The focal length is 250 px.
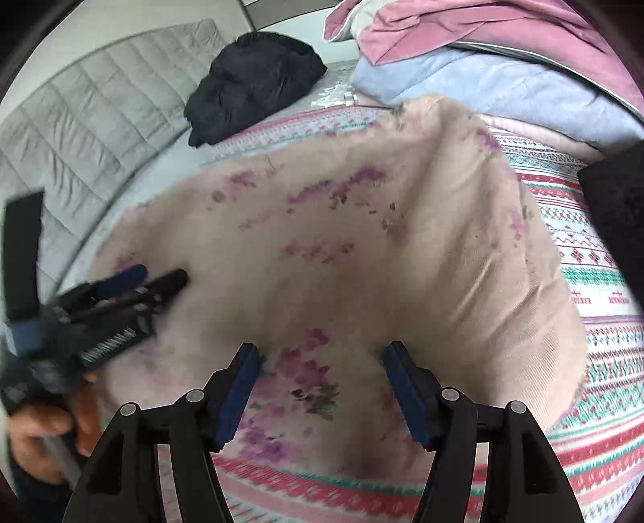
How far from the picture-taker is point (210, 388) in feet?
0.250

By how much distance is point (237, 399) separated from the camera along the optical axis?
0.082 meters

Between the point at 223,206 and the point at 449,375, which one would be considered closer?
the point at 449,375

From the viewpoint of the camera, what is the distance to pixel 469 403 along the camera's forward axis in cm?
6.3

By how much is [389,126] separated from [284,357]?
0.222 m

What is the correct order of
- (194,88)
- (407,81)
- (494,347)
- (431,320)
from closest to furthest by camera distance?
(494,347), (431,320), (407,81), (194,88)

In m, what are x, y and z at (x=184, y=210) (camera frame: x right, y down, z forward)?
(-0.151, -0.076, 0.234)

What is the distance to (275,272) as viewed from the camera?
0.156 metres

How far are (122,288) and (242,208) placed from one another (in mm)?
141

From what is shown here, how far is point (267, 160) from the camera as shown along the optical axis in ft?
0.756

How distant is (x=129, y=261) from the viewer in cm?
22.2

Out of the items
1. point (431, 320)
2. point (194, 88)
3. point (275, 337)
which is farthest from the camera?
point (194, 88)

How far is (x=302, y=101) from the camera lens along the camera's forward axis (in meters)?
0.532

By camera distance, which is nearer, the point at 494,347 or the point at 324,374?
the point at 494,347

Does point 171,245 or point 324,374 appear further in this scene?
point 171,245

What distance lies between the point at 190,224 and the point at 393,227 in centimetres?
19.0

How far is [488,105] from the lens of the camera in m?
0.234

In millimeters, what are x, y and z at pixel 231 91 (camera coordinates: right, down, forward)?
(-226, -469, 455)

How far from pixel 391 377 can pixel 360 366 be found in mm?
18

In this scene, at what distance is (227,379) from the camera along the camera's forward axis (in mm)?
82

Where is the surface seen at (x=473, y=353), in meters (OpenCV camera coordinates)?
(0.067, 0.033, 0.093)

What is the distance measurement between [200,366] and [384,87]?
17.46 inches

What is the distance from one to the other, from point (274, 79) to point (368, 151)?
505mm
